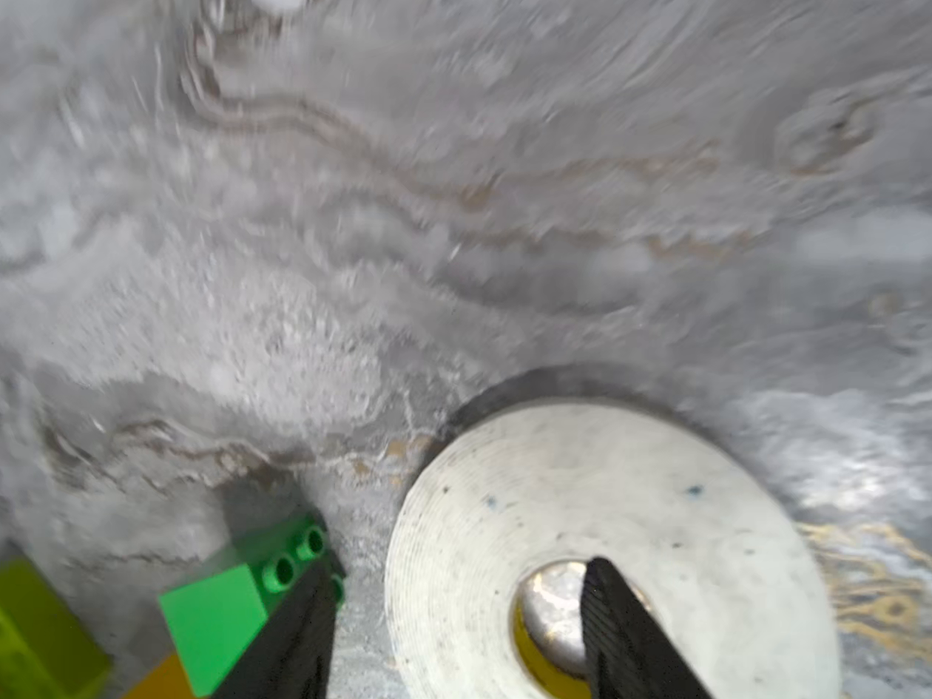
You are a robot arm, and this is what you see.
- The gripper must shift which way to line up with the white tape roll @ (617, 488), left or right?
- Right
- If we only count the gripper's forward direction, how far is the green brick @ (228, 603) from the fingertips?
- Approximately 3.2 cm
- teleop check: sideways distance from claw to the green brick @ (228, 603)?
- 7.0 cm to the left
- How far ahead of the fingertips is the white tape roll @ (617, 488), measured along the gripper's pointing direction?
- Approximately 3.5 cm
